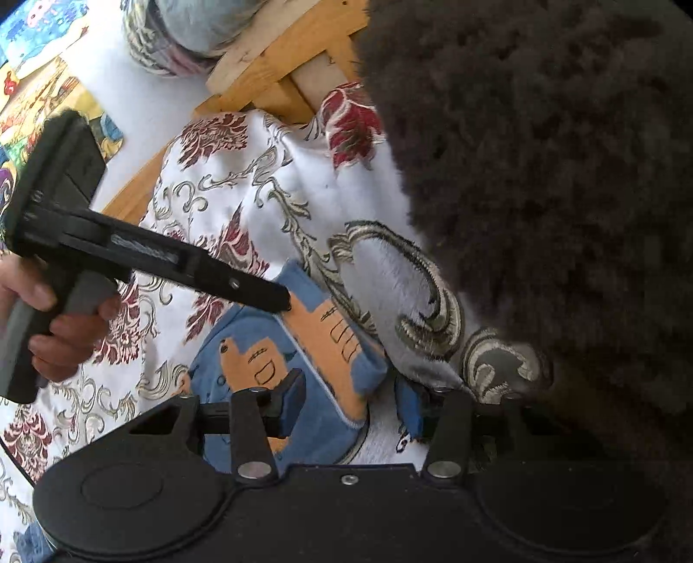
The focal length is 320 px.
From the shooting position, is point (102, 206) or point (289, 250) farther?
point (102, 206)

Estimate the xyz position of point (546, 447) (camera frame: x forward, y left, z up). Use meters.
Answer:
(0.056, -0.043, -0.032)

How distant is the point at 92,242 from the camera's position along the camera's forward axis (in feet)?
0.375

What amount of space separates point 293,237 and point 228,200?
20.8 cm

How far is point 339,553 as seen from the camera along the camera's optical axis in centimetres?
3.6

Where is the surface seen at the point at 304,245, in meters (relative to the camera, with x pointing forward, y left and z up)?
(0.229, 0.033, 0.039)

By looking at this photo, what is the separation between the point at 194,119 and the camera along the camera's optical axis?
0.534 meters

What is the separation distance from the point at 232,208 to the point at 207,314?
0.488ft

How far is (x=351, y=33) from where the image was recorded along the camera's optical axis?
25.2cm

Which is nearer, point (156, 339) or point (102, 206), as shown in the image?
point (156, 339)

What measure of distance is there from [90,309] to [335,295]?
15.2 centimetres

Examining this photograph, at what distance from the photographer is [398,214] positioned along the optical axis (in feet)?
0.381

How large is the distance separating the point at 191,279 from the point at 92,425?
0.419m

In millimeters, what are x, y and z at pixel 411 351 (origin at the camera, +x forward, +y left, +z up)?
(122, -23, -20)

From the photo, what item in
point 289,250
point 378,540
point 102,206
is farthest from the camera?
point 102,206

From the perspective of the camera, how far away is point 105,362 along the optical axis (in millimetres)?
391

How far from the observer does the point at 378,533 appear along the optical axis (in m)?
0.040

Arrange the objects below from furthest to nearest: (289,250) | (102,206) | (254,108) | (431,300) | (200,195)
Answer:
1. (102,206)
2. (254,108)
3. (200,195)
4. (289,250)
5. (431,300)

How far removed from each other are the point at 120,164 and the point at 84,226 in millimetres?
711

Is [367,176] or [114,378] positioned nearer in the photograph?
[367,176]

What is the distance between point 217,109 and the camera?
598 mm

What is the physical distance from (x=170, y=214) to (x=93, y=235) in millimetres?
399

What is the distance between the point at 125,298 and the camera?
427mm
